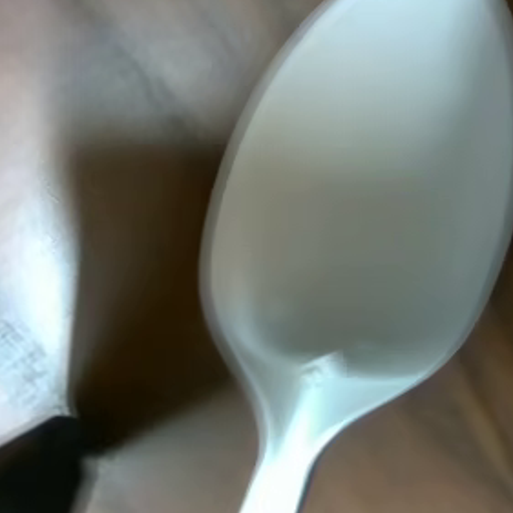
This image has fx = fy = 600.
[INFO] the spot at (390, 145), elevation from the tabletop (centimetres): 0.0
